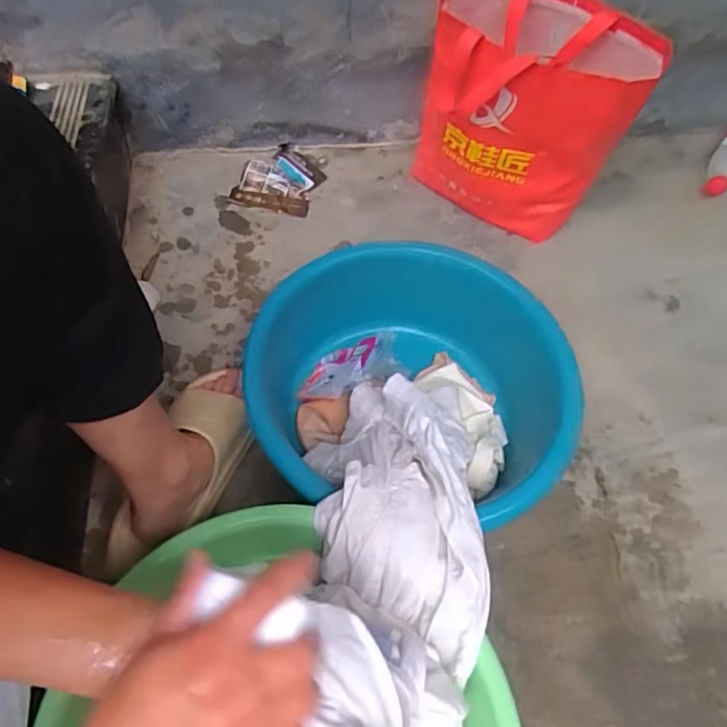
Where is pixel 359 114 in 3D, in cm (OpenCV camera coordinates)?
(-0.7, -44.4, 98.0)

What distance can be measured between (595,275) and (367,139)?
46.5 centimetres

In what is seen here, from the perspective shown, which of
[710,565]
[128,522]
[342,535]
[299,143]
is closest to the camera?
[342,535]

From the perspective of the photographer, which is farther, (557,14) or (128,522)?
(557,14)

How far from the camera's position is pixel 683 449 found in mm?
776

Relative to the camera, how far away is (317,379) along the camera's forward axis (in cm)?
73.2

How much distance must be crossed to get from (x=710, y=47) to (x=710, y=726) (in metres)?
1.037

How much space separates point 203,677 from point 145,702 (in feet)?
0.105

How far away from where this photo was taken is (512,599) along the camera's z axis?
66.0 cm

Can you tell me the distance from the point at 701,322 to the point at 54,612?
913 millimetres

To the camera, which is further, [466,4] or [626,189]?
[626,189]

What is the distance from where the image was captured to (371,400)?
0.665 m

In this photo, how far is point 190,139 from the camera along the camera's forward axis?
0.961 metres

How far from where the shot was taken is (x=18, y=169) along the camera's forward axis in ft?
1.080

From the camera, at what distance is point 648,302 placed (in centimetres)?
90.4

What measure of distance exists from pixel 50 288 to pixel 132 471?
20.8 cm

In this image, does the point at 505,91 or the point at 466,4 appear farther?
the point at 466,4

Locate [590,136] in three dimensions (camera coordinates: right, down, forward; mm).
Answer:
(306, -309, 767)

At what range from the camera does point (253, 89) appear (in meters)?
0.894

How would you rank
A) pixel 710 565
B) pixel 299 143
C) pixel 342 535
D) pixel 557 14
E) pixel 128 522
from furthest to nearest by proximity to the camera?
pixel 299 143
pixel 557 14
pixel 710 565
pixel 128 522
pixel 342 535

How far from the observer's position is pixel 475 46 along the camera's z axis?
0.699m

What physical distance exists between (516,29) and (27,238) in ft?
2.527

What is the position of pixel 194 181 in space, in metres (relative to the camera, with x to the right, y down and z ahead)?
(-0.303, -0.325, 0.971)
